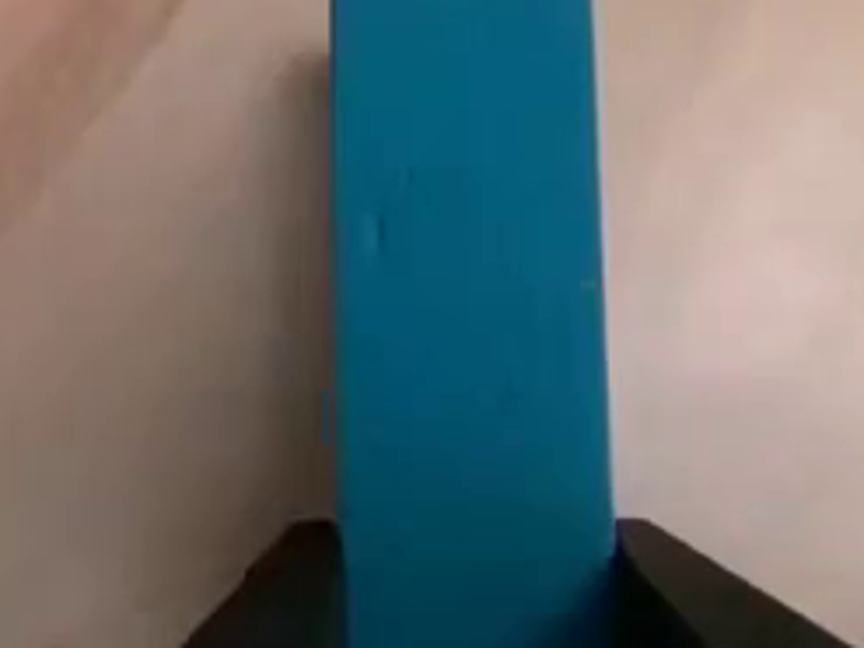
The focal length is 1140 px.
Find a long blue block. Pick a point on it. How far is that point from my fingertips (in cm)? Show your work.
Where the fingertips would meet: pixel (470, 596), depth ≈ 10.9 cm
Long blue block: pixel (470, 257), depth ≈ 9.9 cm
Forward = object depth − fingertip depth = 9.9 − 10.9 = -1.0 cm
Right of the fingertips ≈ -0.1 cm
Down from the fingertips ≈ -3.1 cm
Straight-line distance = √(forward² + right² + down²) = √((-1.0)² + (-0.1)² + (-3.1)²) = 3.3 cm
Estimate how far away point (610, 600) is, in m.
0.096
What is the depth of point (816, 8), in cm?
12.1
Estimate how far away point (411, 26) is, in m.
0.101
